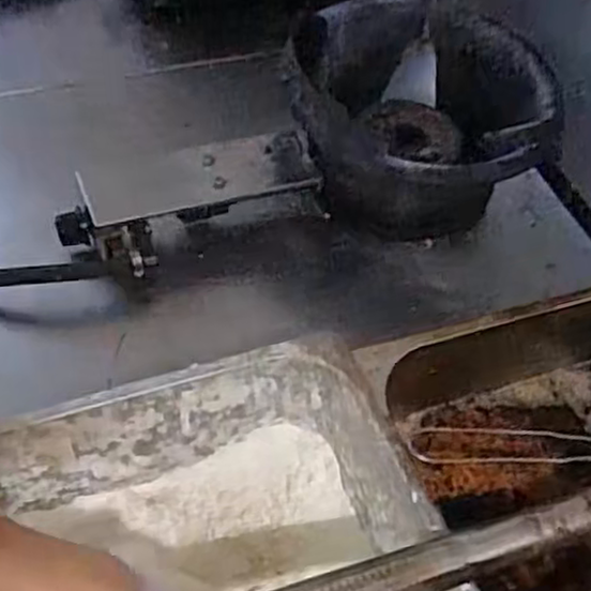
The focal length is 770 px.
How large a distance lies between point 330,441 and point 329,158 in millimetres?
348

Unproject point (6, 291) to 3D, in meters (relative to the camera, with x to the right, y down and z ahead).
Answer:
(-0.285, -0.002, 0.767)

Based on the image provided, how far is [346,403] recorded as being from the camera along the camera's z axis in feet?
1.962

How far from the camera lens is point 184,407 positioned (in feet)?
1.906

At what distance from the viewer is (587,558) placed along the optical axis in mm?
541

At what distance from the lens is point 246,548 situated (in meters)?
0.612

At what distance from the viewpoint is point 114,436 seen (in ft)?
1.866

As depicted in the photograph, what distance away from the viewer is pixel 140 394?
0.555 meters

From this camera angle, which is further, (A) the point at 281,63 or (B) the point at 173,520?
(A) the point at 281,63

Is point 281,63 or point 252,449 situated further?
point 281,63

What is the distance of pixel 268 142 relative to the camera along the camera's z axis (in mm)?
857

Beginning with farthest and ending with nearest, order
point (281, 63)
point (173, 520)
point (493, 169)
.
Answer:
1. point (281, 63)
2. point (493, 169)
3. point (173, 520)

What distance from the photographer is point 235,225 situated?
34.72 inches

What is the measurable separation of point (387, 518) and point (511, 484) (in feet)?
0.411

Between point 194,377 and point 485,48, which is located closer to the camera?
point 194,377

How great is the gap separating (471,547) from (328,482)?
17.1 centimetres

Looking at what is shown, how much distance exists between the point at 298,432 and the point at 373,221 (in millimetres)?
332

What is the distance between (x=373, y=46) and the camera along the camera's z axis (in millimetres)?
1000

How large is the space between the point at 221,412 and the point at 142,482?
9.7 cm

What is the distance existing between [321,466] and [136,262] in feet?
0.930

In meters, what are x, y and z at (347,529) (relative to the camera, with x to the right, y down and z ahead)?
(0.042, 0.190, 0.609)

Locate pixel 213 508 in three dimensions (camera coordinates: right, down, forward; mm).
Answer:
(-70, 181, 641)

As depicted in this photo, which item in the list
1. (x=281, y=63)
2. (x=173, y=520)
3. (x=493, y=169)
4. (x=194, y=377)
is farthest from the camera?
(x=281, y=63)
